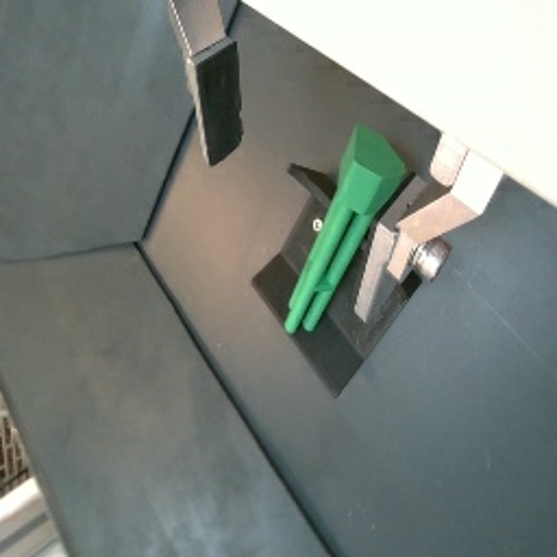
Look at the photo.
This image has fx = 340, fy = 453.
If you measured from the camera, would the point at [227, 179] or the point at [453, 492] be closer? the point at [453, 492]
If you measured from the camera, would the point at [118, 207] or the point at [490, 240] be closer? the point at [490, 240]
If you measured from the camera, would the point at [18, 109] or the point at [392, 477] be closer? the point at [392, 477]
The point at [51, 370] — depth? 41.5 cm
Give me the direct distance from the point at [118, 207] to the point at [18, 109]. 13.1 cm
